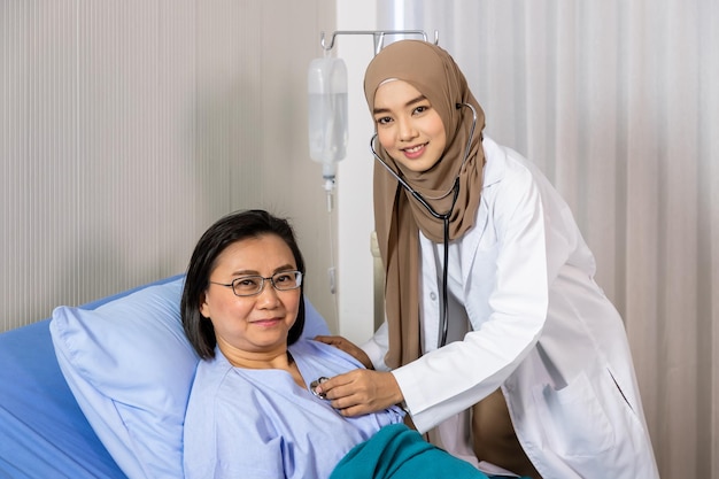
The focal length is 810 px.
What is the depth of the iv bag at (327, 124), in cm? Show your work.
Opposite edges: (327, 56), (327, 177)
True size ≈ 36.8 cm
Size in the image = 177 − 56 = 121 px
Depth = focal length × true size / size in the image = 810 × 36.8 / 121 = 246.3 cm
